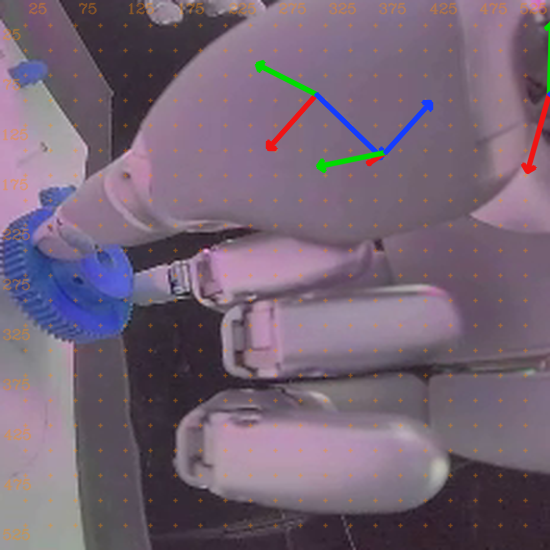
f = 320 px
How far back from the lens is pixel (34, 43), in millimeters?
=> 254
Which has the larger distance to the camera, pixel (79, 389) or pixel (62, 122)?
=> pixel (62, 122)
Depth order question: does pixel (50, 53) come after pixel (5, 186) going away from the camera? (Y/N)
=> Y
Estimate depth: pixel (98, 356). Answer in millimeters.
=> 203
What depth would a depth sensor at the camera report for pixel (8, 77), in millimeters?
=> 184
